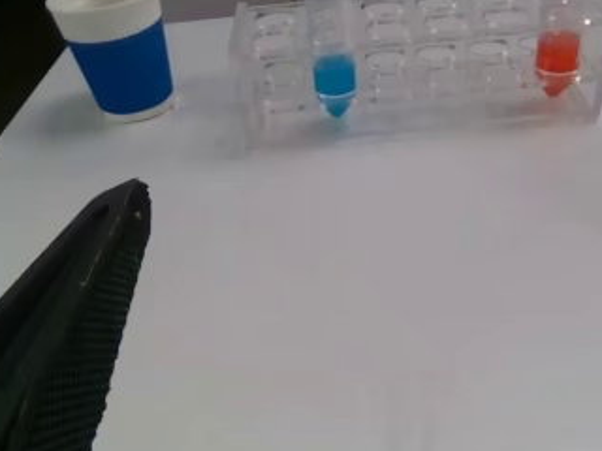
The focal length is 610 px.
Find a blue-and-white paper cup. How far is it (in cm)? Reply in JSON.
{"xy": [106, 10], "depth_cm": 39.9}
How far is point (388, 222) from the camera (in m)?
0.35
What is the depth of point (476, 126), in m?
0.41
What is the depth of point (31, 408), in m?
0.07
